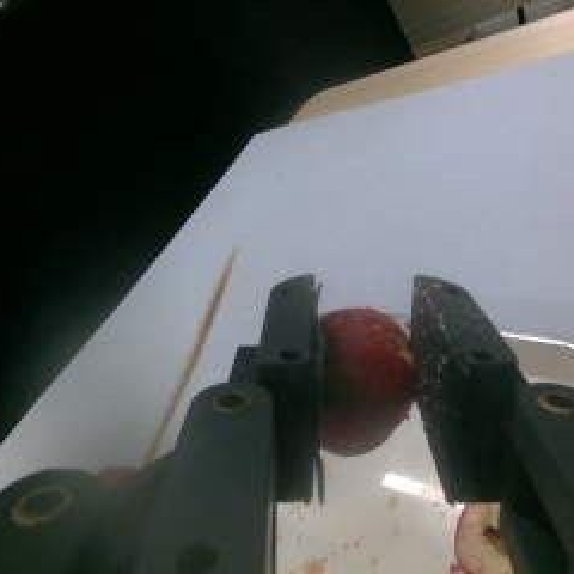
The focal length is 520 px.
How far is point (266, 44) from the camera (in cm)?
127.1
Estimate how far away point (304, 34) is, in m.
1.311
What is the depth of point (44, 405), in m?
0.476
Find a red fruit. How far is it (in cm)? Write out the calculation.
Pixel: (369, 357)
Edges: (368, 309), (368, 450)
Span in the image = 450 - 309 = 141 px
Physical span ≈ 2.8 cm
Depth = focal length * physical span / span in the image = 520 * 2.8 / 141 = 10.3 cm
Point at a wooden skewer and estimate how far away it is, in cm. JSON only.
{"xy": [221, 285], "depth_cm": 41.3}
